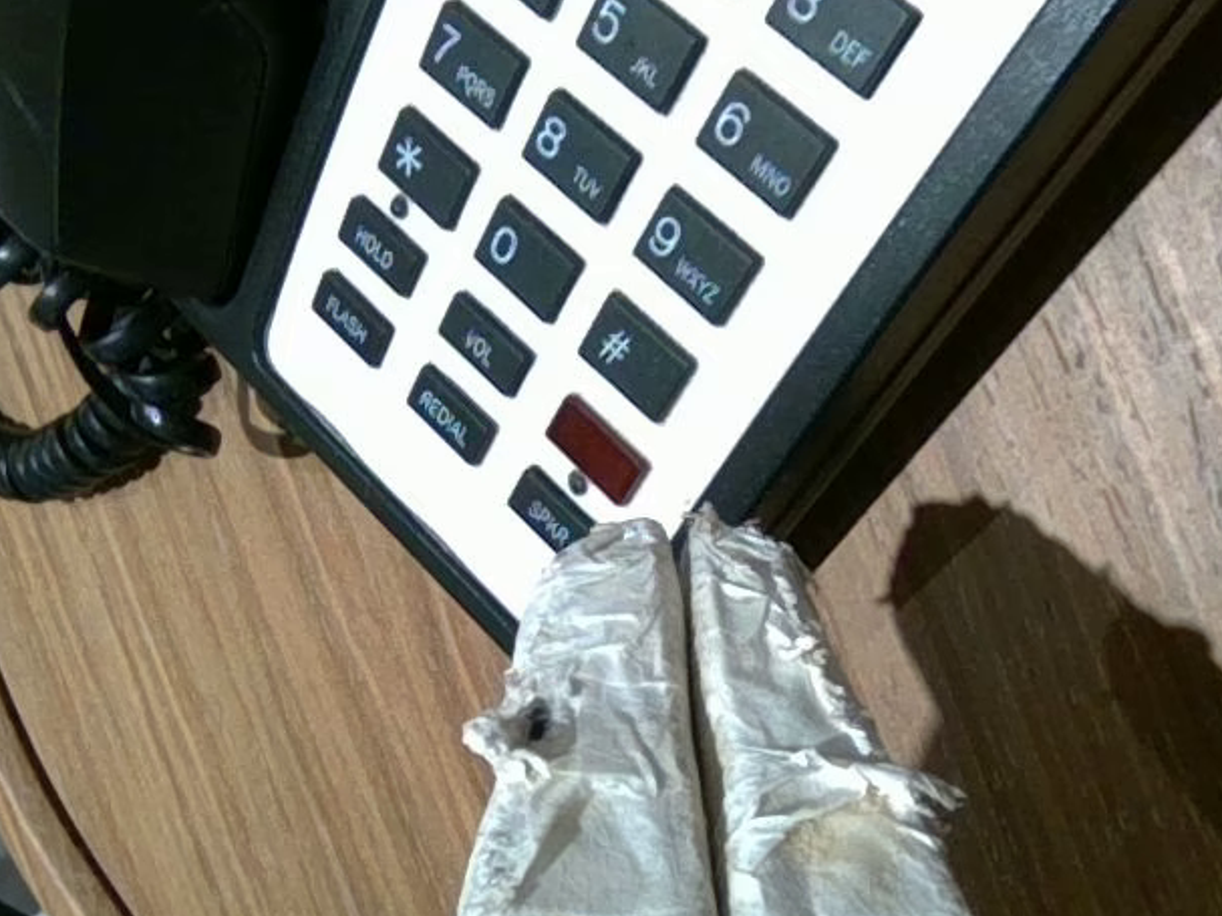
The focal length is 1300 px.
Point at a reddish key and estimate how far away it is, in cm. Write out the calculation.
Pixel: (598, 449)
Opposite edges: (556, 413), (637, 489)
Size in pixels = sqrt((637 - 556)^2 + (489 - 413)^2) = 111 px
Actual size: about 1.5 cm
Depth = focal length * actual size / size in pixels = 1300 * 1.5 / 111 = 17.6 cm
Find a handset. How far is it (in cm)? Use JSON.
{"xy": [113, 95], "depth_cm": 16.7}
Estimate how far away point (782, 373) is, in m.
0.149
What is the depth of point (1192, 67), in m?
0.149
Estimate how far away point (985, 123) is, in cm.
12.8
